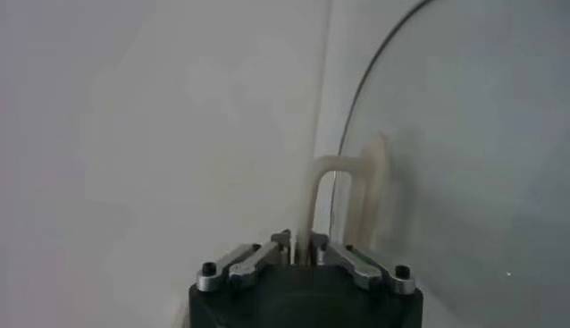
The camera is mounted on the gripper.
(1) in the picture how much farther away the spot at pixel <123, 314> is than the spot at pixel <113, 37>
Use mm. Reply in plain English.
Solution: Relative to the spot at pixel <113, 37>, the spot at pixel <123, 314> is further back by 99 millimeters.
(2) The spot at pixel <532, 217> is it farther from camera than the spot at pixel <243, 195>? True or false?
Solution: false
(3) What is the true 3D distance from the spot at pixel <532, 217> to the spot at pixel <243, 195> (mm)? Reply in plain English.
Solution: Measured point to point, the spot at pixel <532, 217> and the spot at pixel <243, 195> are 415 millimeters apart.
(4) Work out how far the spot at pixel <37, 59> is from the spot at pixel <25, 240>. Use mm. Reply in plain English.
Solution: Measured in 3D, the distance from the spot at pixel <37, 59> to the spot at pixel <25, 240> is 290 millimeters.
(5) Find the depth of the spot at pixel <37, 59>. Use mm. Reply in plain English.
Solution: The spot at pixel <37, 59> is at a depth of 418 millimeters.
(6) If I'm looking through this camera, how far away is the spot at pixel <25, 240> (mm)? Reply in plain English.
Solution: From the look of it, the spot at pixel <25, 240> is 477 millimeters from the camera.
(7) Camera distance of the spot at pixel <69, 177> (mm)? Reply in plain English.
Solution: The spot at pixel <69, 177> has a depth from the camera of 460 millimeters.
